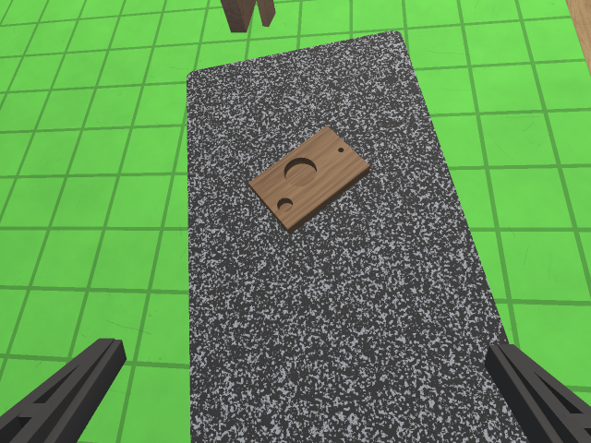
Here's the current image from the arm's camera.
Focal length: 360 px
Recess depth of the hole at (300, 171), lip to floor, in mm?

About 10mm.

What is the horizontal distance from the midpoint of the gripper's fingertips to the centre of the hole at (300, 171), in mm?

About 155mm.

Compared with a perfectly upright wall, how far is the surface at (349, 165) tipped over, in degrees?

About 90°.

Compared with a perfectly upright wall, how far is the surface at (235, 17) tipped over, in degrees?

About 0°.

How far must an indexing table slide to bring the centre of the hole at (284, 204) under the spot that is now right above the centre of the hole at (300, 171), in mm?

About 33mm.

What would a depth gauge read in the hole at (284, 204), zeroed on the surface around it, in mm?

About 10mm.

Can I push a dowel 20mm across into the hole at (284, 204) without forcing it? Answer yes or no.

No.

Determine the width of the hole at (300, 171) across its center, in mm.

About 29mm.

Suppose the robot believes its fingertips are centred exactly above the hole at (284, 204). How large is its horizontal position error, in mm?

About 127mm.

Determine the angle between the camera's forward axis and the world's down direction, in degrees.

About 24°.

